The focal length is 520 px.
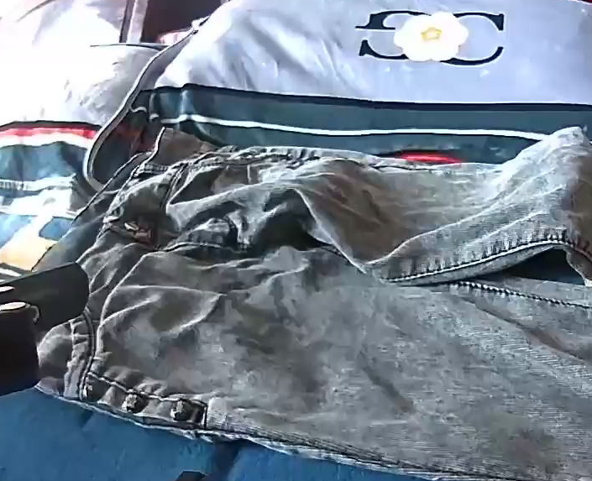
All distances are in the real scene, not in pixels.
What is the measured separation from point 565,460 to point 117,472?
0.740 ft

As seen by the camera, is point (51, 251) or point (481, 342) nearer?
point (481, 342)

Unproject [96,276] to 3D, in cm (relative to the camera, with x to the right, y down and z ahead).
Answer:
(-15.4, 2.1, 37.4)

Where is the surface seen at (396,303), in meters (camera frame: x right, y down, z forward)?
(0.067, 0.042, 0.340)

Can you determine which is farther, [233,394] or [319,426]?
[233,394]

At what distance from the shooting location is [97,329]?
31.9 centimetres

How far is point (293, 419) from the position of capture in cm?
24.8

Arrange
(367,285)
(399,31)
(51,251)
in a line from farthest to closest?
(399,31), (51,251), (367,285)

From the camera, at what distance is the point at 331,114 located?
0.567 meters

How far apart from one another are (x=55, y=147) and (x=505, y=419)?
0.580 metres

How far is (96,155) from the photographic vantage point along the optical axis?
1.870ft

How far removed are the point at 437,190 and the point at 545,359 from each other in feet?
0.747

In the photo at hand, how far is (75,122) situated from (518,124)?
1.669ft

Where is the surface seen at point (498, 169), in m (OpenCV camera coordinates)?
(0.188, -0.072, 0.464)

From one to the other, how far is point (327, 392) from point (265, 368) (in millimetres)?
39

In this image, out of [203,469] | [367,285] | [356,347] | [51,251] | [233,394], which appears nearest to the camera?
[203,469]

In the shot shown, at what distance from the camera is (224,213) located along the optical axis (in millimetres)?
431

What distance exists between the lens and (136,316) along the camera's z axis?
31.8cm

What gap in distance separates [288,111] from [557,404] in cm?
44.6

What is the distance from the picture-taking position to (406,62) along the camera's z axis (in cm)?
56.1

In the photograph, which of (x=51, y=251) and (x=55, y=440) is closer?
(x=55, y=440)

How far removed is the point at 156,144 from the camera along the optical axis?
0.545m

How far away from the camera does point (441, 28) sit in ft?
1.870
